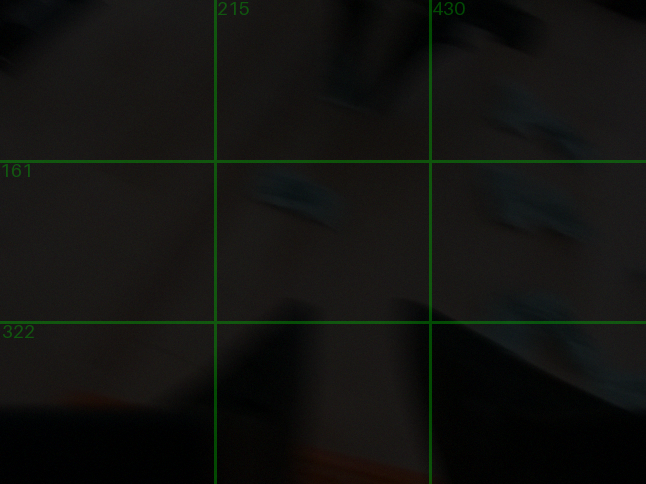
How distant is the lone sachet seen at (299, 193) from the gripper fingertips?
18.5 cm

